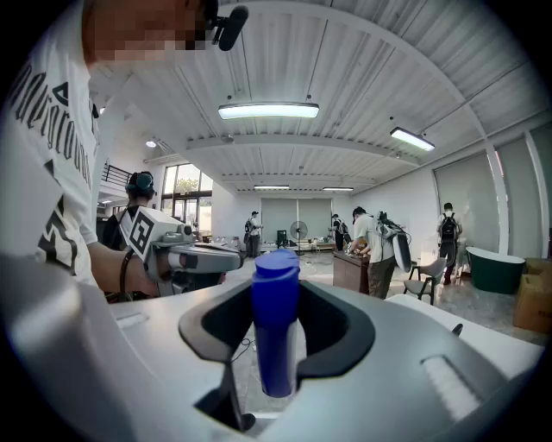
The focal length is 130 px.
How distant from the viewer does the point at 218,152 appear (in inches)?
104.21

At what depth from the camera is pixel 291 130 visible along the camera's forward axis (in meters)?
2.067

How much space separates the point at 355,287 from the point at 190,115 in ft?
11.775

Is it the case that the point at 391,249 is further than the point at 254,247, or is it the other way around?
the point at 254,247

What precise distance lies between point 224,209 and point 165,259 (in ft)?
20.009

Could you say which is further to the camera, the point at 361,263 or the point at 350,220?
the point at 350,220

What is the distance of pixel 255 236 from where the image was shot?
17.109ft

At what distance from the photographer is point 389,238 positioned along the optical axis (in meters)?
1.228

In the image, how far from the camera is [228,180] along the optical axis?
4081 millimetres

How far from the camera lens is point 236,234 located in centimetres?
565.5

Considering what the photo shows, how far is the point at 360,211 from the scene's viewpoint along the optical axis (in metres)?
1.744

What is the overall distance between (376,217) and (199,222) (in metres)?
6.880

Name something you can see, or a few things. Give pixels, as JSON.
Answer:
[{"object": "blue bottle", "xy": [274, 318]}]

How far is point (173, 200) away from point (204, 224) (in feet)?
8.203

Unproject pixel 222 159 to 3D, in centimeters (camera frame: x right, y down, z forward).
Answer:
(-141.4, -150.6, 296.8)

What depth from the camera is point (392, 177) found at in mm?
3395

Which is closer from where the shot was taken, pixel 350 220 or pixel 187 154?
pixel 187 154

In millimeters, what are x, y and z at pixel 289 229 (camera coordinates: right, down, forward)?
(467, 464, 5748)
